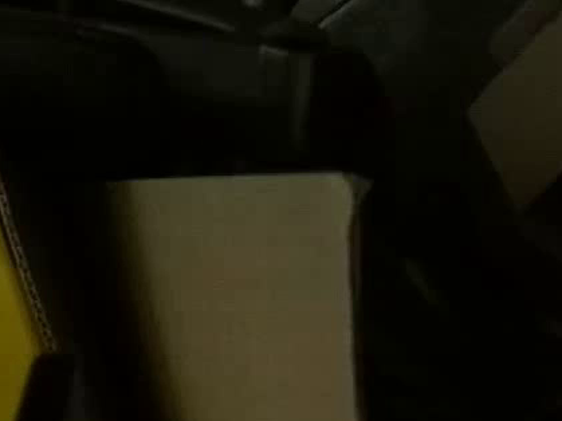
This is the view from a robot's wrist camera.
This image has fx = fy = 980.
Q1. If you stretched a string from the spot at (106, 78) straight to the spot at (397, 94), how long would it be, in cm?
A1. I get 71.3 centimeters.

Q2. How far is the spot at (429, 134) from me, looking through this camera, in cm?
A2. 115.7 centimeters from the camera.

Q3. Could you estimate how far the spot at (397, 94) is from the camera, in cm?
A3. About 113.9 centimeters.

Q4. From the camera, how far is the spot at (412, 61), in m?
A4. Its depth is about 1.119 meters.

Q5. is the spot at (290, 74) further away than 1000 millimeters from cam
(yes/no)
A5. no

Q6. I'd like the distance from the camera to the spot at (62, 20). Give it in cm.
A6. 46.2 centimeters from the camera.

